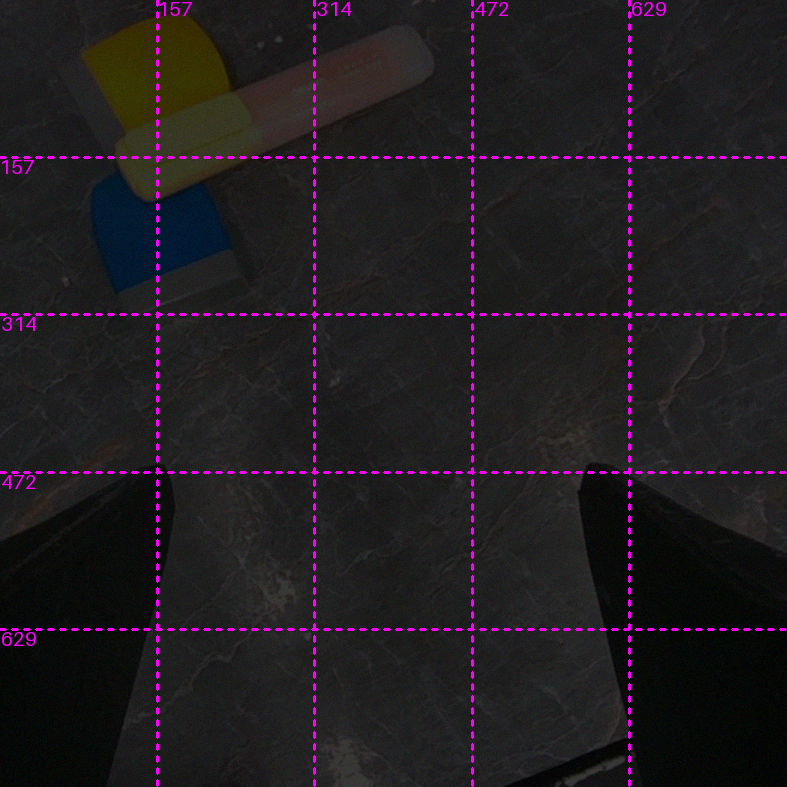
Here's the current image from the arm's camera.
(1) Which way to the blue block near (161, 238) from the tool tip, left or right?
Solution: left
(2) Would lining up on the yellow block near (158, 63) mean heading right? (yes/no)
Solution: no
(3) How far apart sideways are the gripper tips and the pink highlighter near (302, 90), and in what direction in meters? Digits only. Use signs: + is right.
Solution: -0.025
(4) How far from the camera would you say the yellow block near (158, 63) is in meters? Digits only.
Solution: 0.246
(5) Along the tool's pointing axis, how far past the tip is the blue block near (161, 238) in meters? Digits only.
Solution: 0.115
